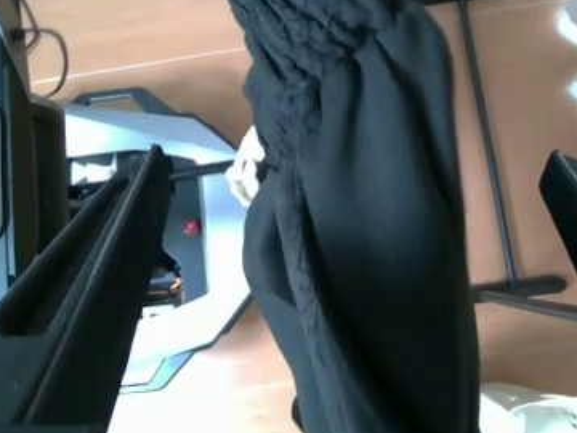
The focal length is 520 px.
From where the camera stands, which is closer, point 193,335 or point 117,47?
point 193,335

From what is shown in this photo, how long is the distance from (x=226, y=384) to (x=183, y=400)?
0.11 metres

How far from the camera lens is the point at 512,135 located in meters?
1.16

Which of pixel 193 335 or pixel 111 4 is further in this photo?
pixel 111 4

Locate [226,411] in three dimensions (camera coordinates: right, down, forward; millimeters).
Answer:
(-142, 454, 1236)

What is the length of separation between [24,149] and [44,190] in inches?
2.51

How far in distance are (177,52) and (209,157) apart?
0.47 meters

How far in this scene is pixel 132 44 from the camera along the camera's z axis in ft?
4.46

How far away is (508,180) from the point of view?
1.16 m

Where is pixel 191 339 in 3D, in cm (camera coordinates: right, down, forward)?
(-18.4, 23.4, 101.3)

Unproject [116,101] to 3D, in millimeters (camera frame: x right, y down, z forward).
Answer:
(-360, -241, 1100)

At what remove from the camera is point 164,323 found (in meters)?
1.01

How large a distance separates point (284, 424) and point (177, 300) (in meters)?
0.42

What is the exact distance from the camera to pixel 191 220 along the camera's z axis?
3.354 ft

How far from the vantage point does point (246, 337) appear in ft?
4.12

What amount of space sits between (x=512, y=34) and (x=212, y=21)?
2.476 ft

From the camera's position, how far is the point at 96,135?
1032 mm

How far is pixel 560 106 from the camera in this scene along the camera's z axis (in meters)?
1.15

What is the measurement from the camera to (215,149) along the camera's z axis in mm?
1016

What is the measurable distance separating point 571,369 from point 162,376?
0.88m
